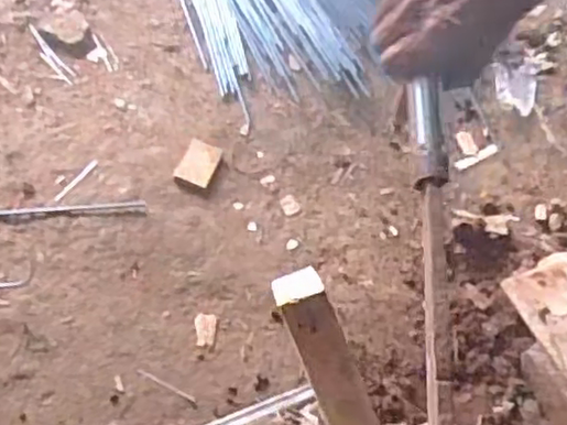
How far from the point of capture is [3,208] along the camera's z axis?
4.453 ft

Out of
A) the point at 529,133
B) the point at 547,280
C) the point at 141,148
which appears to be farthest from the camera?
the point at 529,133

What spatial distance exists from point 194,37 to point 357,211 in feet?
1.83

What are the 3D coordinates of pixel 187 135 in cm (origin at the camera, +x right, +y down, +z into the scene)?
(-19.6, -15.7, 149.0)

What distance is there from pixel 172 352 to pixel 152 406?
0.325 ft

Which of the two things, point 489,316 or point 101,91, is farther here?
point 101,91

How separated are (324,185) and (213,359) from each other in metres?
0.43

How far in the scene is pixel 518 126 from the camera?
1606mm

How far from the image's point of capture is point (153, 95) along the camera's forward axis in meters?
1.55

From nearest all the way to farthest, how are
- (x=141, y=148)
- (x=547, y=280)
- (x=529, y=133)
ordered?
(x=547, y=280), (x=141, y=148), (x=529, y=133)

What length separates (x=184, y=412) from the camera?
122.3cm

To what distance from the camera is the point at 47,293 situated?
4.262ft

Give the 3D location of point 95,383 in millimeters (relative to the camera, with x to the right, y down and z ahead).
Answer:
(-317, 288, 1218)

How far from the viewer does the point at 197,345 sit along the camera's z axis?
1282mm

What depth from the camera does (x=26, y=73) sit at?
154.6cm

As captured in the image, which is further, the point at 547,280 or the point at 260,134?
the point at 260,134

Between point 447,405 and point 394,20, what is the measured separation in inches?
35.77

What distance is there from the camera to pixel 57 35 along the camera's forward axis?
1.62m

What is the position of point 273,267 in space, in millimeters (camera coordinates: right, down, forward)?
(-19, 102, 1366)

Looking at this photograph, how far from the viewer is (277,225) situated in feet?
4.65

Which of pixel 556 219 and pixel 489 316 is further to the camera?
pixel 556 219

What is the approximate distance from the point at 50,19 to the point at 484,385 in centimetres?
121.6

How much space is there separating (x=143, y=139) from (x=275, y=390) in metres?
0.57
